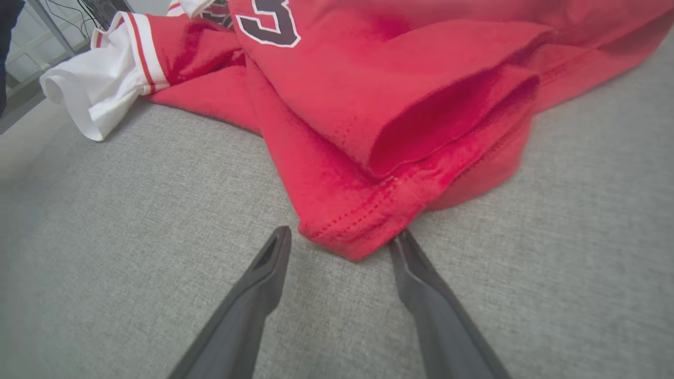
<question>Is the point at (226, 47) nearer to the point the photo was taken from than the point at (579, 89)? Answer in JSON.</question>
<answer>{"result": false}</answer>
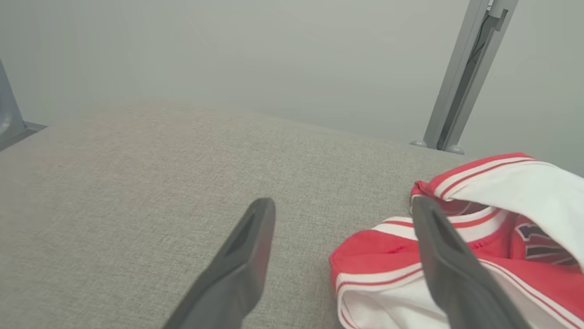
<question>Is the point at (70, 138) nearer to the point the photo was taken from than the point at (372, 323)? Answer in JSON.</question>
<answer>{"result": false}</answer>
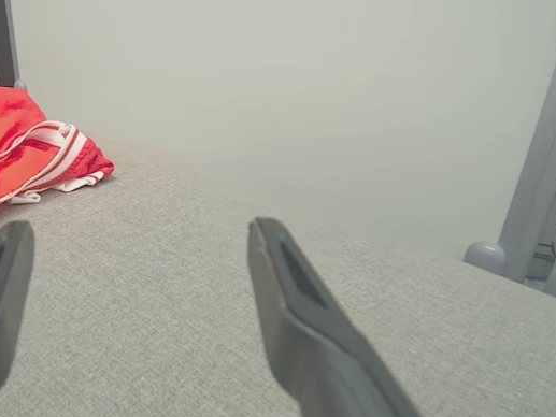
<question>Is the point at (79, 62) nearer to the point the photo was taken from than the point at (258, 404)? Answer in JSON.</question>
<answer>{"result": false}</answer>
